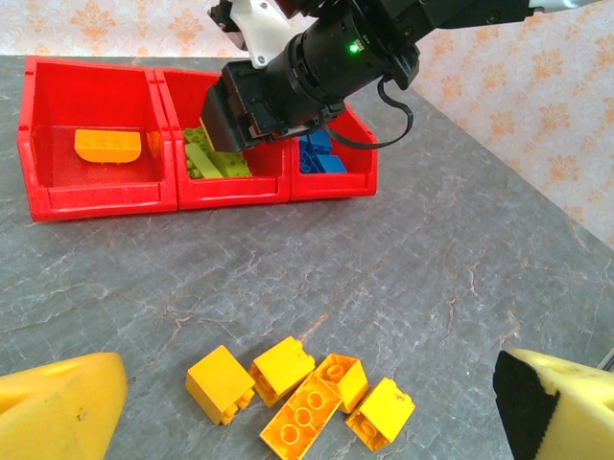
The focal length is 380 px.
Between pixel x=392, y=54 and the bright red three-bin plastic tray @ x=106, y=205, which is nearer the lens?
pixel x=392, y=54
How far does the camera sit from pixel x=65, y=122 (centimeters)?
43
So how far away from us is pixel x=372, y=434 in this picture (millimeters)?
286
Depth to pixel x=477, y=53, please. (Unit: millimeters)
757
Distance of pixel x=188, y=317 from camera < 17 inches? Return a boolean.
true
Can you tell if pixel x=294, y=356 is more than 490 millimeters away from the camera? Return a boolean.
false
